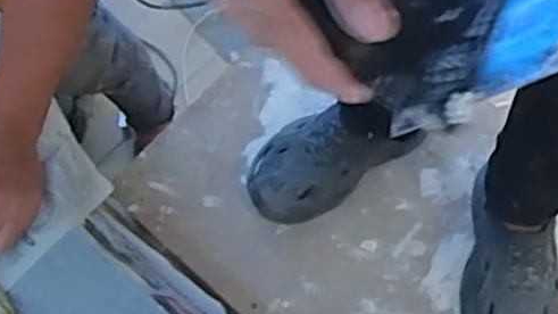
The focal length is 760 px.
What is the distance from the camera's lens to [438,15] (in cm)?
28.8

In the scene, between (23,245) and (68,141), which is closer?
(23,245)

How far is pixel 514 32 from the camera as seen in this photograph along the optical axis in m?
0.28

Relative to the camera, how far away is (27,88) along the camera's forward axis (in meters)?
0.70

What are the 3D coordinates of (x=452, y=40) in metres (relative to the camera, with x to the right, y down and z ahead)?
(0.065, -0.044, 0.284)

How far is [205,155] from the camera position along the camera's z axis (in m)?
1.04

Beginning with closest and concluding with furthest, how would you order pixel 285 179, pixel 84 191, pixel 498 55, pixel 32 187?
pixel 498 55 < pixel 32 187 < pixel 84 191 < pixel 285 179

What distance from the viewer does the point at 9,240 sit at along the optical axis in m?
0.72

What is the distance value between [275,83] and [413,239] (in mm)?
291

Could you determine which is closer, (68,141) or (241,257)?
(68,141)

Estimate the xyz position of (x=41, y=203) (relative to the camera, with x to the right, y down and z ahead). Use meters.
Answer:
(-0.232, 0.045, 0.740)

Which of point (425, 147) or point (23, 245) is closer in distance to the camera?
point (23, 245)

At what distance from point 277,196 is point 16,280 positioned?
0.36 metres

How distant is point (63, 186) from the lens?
30.32 inches

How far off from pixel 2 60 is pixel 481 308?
1.978ft

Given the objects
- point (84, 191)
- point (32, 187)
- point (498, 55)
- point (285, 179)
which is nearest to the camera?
point (498, 55)

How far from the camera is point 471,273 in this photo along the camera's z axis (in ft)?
3.14

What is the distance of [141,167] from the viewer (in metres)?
1.03

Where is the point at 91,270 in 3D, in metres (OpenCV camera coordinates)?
(-0.180, 0.108, 0.727)

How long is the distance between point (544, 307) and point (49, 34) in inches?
25.46

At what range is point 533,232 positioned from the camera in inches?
35.97

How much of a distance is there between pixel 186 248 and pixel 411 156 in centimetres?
32.8

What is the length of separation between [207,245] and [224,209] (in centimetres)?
5.2
